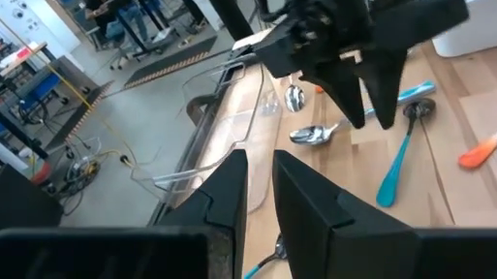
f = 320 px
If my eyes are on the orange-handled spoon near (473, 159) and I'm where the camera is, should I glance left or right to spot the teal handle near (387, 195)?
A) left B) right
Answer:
A) left
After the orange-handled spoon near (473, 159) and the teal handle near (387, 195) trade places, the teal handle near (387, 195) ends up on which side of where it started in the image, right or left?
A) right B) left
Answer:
A) right
